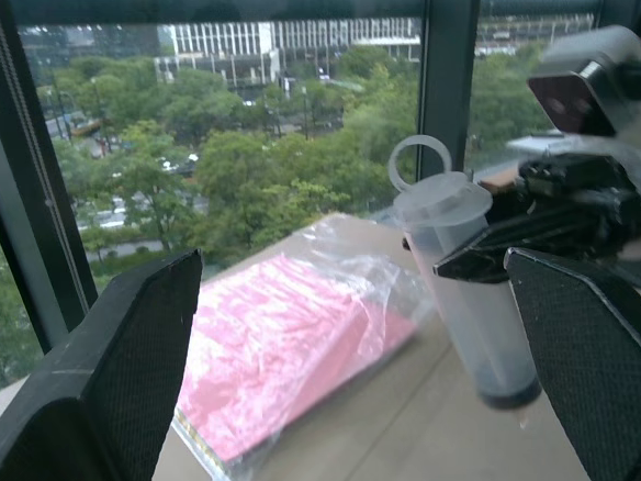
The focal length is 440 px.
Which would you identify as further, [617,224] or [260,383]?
[260,383]

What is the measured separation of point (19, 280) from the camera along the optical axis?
81.5 cm

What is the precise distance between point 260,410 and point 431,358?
203 mm

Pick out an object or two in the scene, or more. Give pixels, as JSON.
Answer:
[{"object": "barrel", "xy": [463, 292]}, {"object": "window", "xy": [238, 140]}]

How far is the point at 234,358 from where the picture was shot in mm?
466

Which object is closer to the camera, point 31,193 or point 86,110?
point 31,193

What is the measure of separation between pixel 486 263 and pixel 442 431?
0.946 feet

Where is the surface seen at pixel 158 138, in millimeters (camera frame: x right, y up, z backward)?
(-399, 251, -1057)

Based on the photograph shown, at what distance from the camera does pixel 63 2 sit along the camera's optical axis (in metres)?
0.77

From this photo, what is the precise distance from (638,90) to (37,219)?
74.0 centimetres

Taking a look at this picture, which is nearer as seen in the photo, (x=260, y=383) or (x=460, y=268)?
(x=460, y=268)

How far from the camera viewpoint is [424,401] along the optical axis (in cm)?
44.1

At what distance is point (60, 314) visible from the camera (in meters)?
0.72

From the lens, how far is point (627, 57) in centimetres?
17.4

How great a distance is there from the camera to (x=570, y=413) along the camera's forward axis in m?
0.08

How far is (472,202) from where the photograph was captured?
196mm

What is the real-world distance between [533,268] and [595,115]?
0.13 metres

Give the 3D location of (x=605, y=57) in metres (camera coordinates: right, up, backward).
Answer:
(0.117, 0.075, -0.177)
